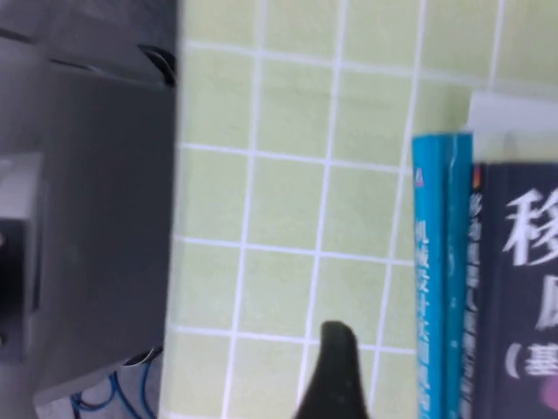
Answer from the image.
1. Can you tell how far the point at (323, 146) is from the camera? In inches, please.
10.8 inches
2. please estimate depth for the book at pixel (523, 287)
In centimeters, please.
22.5 centimeters
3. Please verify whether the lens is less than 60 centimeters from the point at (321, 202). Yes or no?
Yes
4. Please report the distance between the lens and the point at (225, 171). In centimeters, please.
27.4 centimeters
